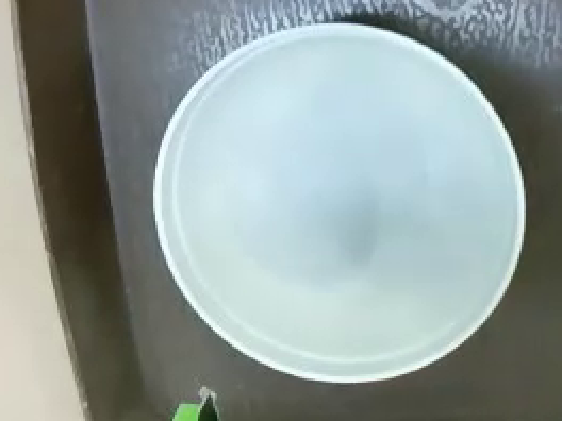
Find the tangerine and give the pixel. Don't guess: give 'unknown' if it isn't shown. unknown
